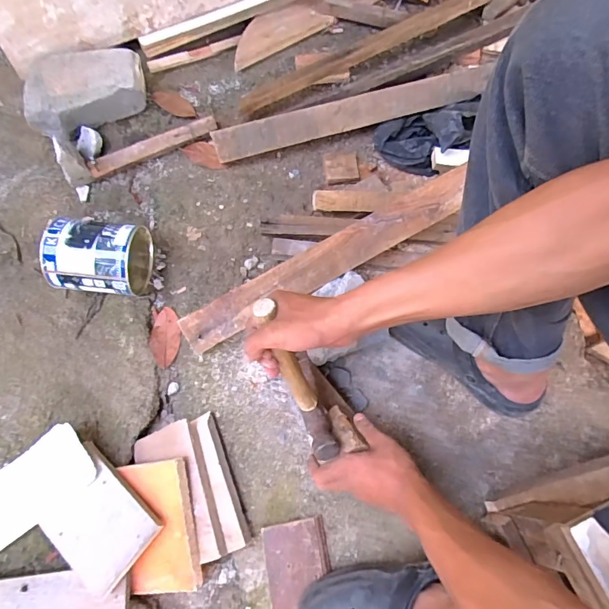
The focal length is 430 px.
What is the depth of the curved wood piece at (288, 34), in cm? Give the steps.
Endpoints: (233, 66), (333, 17)
True size ≈ 22.7 cm
Apparent size = √((333 - 233)² + (66 - 17)²) = 111 px
Distance from the camera = focal length × true size / apparent size = 430 × 22.7 / 111 = 87.9 cm
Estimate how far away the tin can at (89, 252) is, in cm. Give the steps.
Endpoints: (39, 250), (153, 263)
True size ≈ 18.1 cm
Apparent size = √((153 - 39)² + (263 - 250)²) = 115 px
Distance from the camera = focal length × true size / apparent size = 430 × 18.1 / 115 = 67.7 cm
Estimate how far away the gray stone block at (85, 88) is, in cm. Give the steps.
Endpoints: (23, 92), (146, 92)
True size ≈ 22.6 cm
Apparent size = 146 - 23 = 123 px
Distance from the camera = focal length × true size / apparent size = 430 × 22.6 / 123 = 79.0 cm
